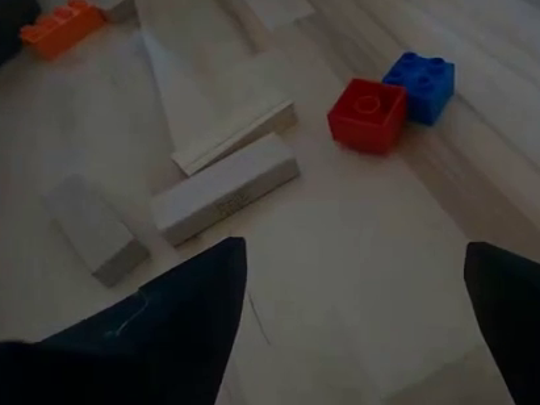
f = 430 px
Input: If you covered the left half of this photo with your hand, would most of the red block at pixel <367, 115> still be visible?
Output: Yes.
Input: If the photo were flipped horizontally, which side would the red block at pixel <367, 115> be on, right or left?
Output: Left.
